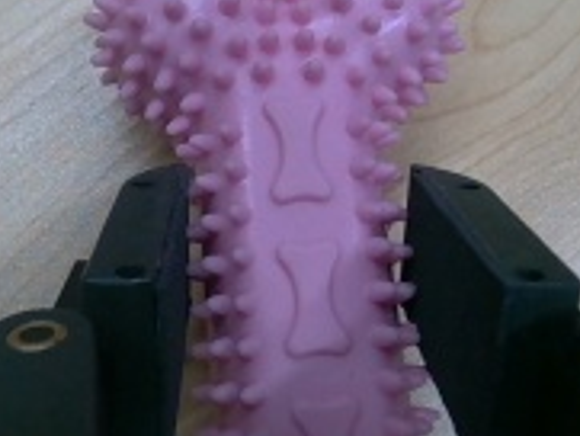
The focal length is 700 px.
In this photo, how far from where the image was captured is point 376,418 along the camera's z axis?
82 millimetres

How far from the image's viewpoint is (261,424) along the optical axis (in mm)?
80

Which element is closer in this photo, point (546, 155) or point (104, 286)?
point (104, 286)

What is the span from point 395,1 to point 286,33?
1.5cm

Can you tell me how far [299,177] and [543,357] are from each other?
0.034m

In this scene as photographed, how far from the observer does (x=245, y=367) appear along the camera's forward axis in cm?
8.2

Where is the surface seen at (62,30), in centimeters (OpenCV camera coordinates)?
(-4.3, -3.5, 12.6)

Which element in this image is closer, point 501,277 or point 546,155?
point 501,277

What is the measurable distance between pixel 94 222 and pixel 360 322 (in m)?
0.057

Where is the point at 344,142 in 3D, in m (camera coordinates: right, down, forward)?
(0.007, -0.010, 0.090)

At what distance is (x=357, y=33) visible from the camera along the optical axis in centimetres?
9.3

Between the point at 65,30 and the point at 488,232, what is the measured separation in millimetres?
86

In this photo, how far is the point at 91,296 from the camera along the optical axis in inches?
2.84

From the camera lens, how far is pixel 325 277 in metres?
0.086

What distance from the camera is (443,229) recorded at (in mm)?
87

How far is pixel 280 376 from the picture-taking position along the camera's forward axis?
82mm

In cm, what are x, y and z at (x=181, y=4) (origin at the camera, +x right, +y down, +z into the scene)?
(-1.4, -2.8, 9.0)

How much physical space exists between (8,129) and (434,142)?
0.257 feet

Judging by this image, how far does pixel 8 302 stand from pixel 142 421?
52 mm

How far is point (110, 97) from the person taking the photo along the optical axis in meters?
0.125

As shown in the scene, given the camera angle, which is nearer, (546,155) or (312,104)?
(312,104)
